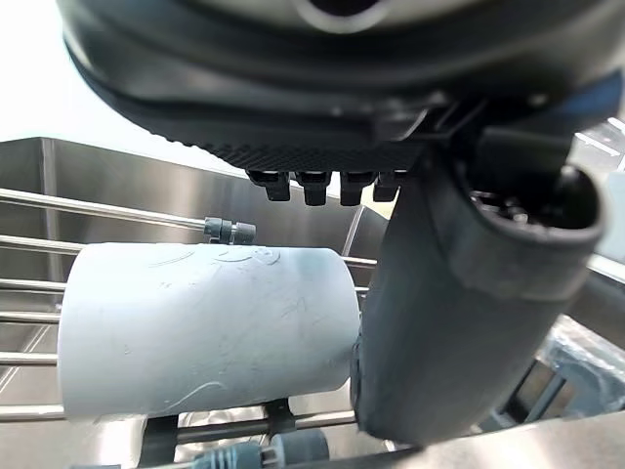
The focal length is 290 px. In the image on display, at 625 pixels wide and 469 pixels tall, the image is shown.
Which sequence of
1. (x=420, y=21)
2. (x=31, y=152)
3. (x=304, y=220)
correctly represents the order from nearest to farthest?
1. (x=420, y=21)
2. (x=31, y=152)
3. (x=304, y=220)

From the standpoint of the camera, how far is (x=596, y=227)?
0.045 meters

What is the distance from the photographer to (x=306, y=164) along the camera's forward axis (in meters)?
0.072

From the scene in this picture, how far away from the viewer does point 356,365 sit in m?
0.100

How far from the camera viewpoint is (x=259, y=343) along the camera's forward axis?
117 millimetres

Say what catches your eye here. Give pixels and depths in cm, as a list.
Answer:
- cup (204, 327): 10.9 cm

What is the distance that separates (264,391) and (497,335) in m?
0.101

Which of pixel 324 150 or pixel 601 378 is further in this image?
pixel 601 378

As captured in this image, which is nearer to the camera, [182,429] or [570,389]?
[182,429]

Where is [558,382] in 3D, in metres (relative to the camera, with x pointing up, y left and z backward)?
(-0.080, -0.139, -0.173)

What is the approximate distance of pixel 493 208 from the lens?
0.048 meters

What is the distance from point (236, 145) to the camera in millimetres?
60

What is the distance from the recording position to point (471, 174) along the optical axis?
5.0cm

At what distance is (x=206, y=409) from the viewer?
0.117 meters

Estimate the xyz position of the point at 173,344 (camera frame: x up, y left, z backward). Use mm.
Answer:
(-34, 55, -104)

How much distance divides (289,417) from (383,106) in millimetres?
145

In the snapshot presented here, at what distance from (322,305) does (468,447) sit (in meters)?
0.073
